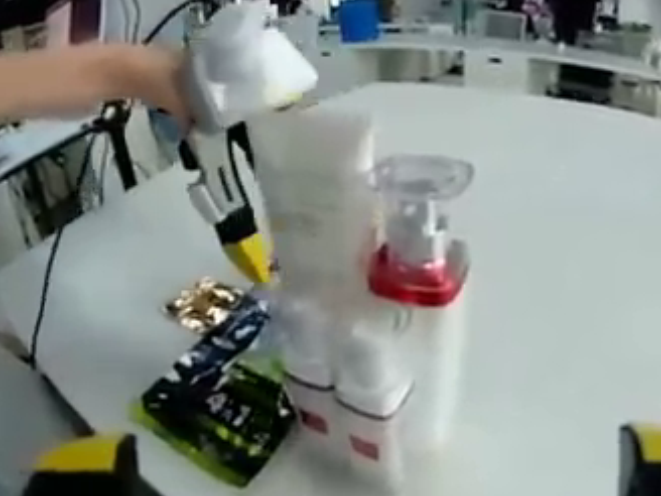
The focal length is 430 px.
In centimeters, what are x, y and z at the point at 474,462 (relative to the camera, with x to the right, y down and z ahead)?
(7.9, 12.4, 20.9)

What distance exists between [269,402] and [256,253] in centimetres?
10.8

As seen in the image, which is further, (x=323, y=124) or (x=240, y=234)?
(x=240, y=234)

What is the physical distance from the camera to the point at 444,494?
19.5 centimetres

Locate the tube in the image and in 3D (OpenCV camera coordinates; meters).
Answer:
(319, 273), at (-0.005, 0.011, 0.184)

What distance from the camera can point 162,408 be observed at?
266 millimetres

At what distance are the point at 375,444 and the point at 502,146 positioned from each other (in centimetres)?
60.8

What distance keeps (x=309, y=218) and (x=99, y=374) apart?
25.0 cm

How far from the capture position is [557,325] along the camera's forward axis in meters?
0.29

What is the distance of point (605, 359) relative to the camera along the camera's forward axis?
25.2 cm

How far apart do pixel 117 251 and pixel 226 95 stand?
31.8 centimetres

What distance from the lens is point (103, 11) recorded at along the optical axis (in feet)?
1.77

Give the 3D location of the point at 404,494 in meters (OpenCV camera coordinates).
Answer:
(0.037, 0.135, 0.200)

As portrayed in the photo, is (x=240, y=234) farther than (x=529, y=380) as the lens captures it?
Yes

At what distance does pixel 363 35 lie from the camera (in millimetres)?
2706

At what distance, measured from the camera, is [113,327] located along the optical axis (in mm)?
352

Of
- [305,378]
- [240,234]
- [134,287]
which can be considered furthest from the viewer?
[134,287]

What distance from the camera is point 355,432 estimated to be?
0.18 metres
